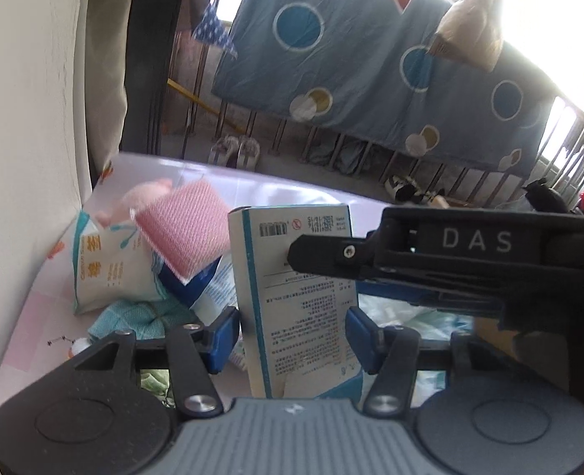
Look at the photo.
Which is closer to the camera if you compare pixel (x=130, y=267) and pixel (x=256, y=11)?
Answer: That would be pixel (x=130, y=267).
In this photo, does pixel (x=395, y=390) lie less than 10 centimetres from the point the shot was taken from? Reply YES or NO.
Answer: YES
Which is farther away in this picture, pixel (x=503, y=84) or pixel (x=82, y=28)?
Answer: Farther: pixel (x=503, y=84)
How far is pixel (x=130, y=267) away from pixel (x=503, y=84)?
Answer: Just about 168.2 centimetres.
Say the depth of pixel (x=66, y=71).
Answer: Close to 24.0 centimetres.
Need depth of pixel (x=419, y=322) from the camera.
Answer: Its depth is about 28.1 centimetres.
how far away is pixel (x=82, y=28) from pixel (x=256, y=11)
Answer: About 110.2 centimetres.
